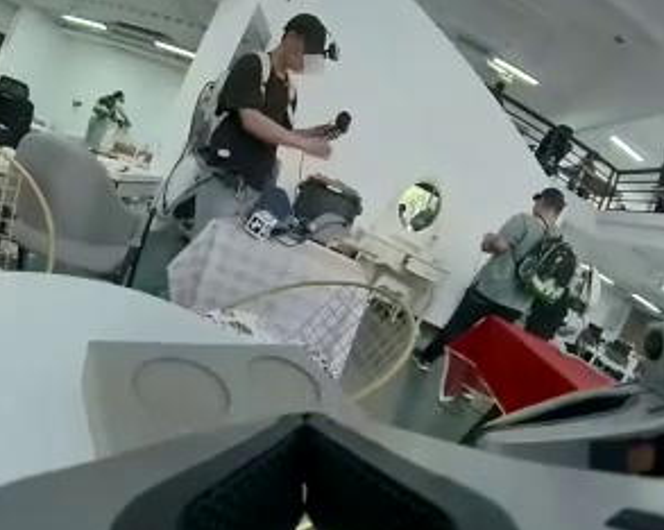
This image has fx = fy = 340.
[request] i need the depth for the point at (243, 327)
[reply] 0.88 m
[request] How far is the point at (162, 329) from where the picture was taken?
[reply] 0.40 m
[request] Does the point at (465, 12) lie farther from the camera than the point at (200, 494)? Answer yes or no.
[reply] yes
[request] Say whether the point at (293, 50) is located less than 3 m from the camera that shot this. Answer yes or no.
[reply] yes
[request] Where along the depth axis is the point at (454, 397), counting from the camera?
[reply] 1.42 m
